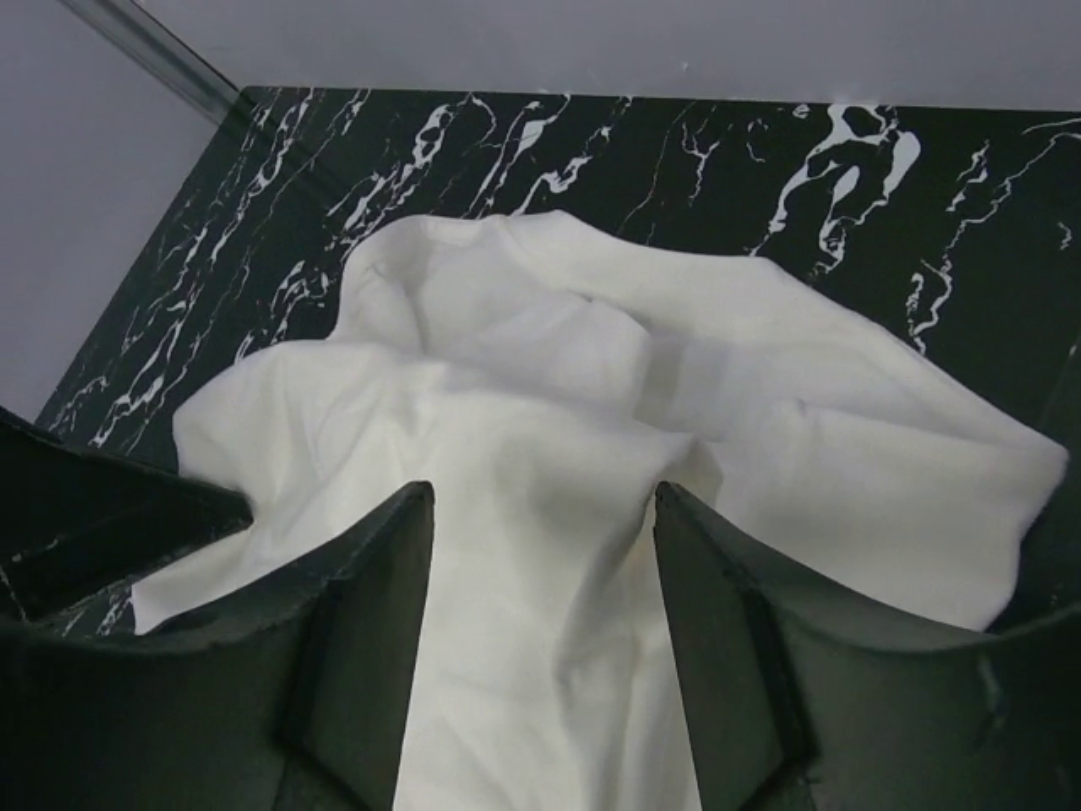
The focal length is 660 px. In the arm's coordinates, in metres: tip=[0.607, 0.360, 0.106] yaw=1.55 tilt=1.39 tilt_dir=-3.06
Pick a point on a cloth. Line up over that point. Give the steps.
Cloth: pixel (543, 367)
Where the gripper would land: (590, 532)
Gap right in the image ≈ -0.026 m
Gap up in the image ≈ 0.069 m
Image right, in the arm's axes = (cos(yaw), sin(yaw)) = (cos(1.55), sin(1.55)) = (0.021, 1.000)
Image up, in the arm's axes = (-sin(yaw), cos(yaw)) = (-1.000, 0.021)
Move = gap right × image right + gap up × image up = -0.026 × (0.021, 1.000) + 0.069 × (-1.000, 0.021) = (-0.070, -0.025) m
Goal = tip + move = (0.607, 0.360) + (-0.070, -0.025) = (0.537, 0.335) m
Distance to move = √((-0.070)² + (-0.025)²) = 0.074 m
Lined up to begin with (within 0.02 m)? 0.074 ≥ 0.02, so no
